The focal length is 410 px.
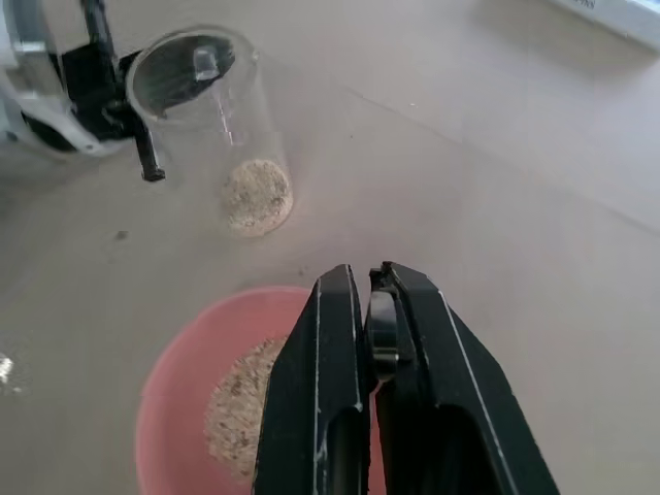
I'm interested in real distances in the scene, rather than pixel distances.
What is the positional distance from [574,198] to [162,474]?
1.043ft

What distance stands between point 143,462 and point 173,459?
0.02 m

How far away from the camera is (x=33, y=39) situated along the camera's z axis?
196 millimetres

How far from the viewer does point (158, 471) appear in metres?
0.20

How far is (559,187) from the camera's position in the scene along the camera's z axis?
30.1cm

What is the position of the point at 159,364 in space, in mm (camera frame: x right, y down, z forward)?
(-88, 63, 216)

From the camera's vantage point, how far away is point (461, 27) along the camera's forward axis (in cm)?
38.0

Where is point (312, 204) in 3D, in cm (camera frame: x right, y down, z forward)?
(-0.9, -3.2, 30.5)

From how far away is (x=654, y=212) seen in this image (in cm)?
28.9

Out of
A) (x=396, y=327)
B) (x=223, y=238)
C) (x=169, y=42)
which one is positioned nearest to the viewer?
(x=396, y=327)

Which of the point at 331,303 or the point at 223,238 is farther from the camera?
the point at 223,238

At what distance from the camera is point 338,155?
1.059 ft

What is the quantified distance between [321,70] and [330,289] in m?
0.33

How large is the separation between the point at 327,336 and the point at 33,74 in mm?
229

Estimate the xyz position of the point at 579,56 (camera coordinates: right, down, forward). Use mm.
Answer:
(224, -169, 355)

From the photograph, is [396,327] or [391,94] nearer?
[396,327]

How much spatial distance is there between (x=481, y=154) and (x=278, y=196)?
161 millimetres

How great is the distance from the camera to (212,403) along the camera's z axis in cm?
24.0

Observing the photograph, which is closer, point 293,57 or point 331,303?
point 331,303

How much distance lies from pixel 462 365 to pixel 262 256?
236mm

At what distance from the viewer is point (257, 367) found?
0.821 ft

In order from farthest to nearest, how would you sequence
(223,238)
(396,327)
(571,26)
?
(571,26), (223,238), (396,327)

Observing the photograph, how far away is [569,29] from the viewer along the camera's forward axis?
36.6cm
